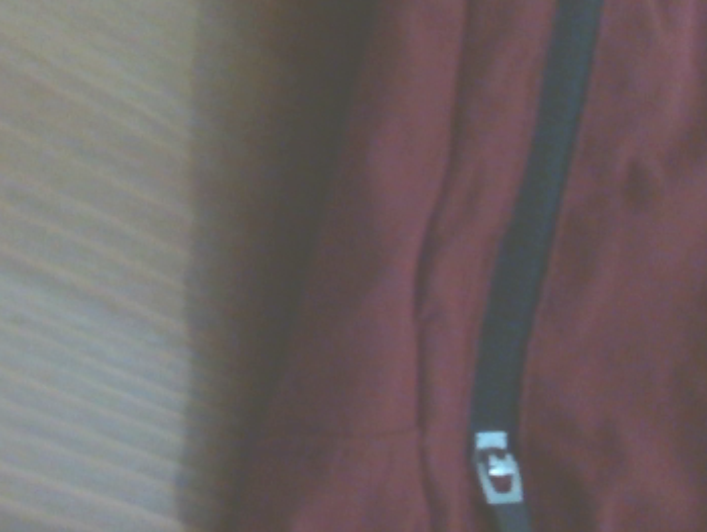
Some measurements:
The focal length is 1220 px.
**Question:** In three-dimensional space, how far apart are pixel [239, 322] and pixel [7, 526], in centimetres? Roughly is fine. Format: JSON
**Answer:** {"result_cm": 4}

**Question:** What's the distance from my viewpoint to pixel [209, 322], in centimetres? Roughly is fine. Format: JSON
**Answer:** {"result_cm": 17}

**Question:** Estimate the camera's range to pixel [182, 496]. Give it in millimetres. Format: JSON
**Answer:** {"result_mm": 163}

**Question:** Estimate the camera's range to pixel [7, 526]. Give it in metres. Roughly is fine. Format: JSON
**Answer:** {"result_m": 0.15}

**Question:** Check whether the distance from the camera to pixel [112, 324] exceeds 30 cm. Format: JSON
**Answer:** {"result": false}

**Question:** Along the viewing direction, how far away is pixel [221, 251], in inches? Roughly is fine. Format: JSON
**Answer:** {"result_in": 7}

